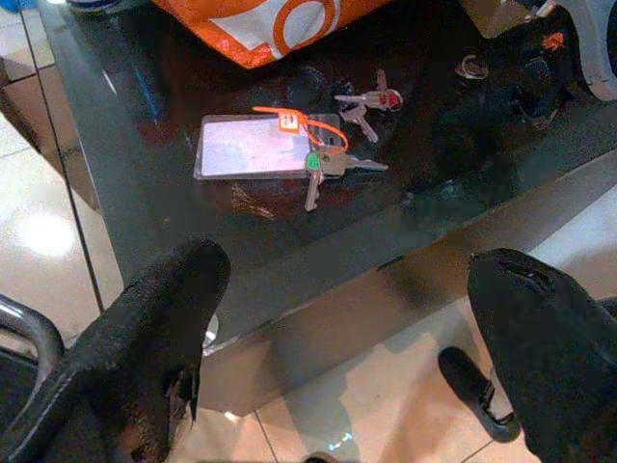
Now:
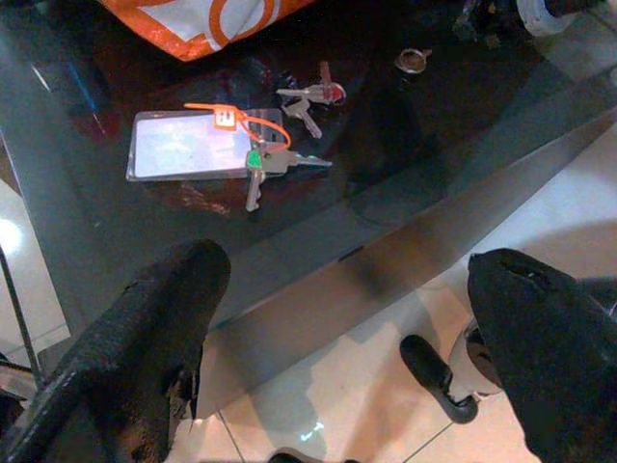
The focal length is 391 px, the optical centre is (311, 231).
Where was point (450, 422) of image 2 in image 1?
[490, 440]
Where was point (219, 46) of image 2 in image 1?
[280, 55]
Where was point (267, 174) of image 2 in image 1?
[325, 175]
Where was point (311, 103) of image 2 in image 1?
[368, 109]
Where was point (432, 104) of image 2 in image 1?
[488, 111]
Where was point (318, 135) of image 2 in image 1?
[374, 139]
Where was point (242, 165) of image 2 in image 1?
[302, 166]
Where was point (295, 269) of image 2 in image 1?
[351, 269]
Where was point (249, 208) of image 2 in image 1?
[307, 208]
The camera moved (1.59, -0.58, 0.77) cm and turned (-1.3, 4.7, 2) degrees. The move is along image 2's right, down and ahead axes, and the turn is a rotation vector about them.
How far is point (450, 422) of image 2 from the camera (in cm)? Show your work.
In image 1: (490, 440)
Lens distortion: small
With the camera's turn undone = (490, 440) rotated by (1.3, -4.7, -2) degrees = (457, 416)
Parallax in x = 457 - 450 = 7 px, too small to triangulate
Estimated depth: about 74.2 cm
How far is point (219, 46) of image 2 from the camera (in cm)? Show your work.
In image 1: (280, 55)
Lens distortion: small
With the camera's turn undone = (280, 55) rotated by (1.3, -4.7, -2) degrees = (240, 44)
Parallax in x = 240 - 219 = 21 px
Pixels from centre = 240 - 311 = -71 px
Depth = (focal length * move right - pixels from centre * move ahead) / parallax = (391 * 1.59 - (-71) * 0.77) / 21 = (621.69 - (-54.67)) / 21 = 676.36 / 21 = 32.2 cm
